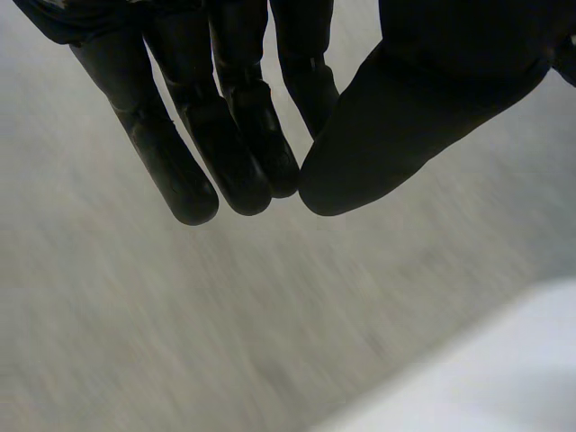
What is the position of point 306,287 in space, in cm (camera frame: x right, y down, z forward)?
(2.9, 11.4, 58.9)

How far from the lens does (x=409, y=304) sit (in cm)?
64.3

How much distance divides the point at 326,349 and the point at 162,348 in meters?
0.252

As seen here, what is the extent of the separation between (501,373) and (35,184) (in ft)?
2.273

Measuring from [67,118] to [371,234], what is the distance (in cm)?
54.0

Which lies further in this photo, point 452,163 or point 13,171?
point 452,163

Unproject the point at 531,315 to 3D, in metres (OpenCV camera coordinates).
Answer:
(0.421, 0.168, 0.607)

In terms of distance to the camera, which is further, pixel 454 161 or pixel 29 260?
pixel 454 161

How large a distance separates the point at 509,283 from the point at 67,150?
85.6 centimetres

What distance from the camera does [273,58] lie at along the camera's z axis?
0.697 metres

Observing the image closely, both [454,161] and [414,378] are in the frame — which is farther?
[454,161]

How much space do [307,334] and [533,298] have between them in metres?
0.464

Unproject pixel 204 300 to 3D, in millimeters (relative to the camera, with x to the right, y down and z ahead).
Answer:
(-127, 122, 532)

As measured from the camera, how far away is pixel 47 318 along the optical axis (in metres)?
0.461

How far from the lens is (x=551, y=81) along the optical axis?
0.974 m

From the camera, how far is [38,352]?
1.470 feet

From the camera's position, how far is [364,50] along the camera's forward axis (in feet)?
2.567

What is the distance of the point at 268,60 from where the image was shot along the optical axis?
695mm

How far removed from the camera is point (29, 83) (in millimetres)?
532

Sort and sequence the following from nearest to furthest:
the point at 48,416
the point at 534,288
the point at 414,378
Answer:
the point at 48,416, the point at 414,378, the point at 534,288

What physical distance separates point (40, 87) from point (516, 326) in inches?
33.64

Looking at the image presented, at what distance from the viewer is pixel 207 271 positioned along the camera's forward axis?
0.544 meters

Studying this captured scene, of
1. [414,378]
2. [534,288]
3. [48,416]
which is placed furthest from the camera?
[534,288]
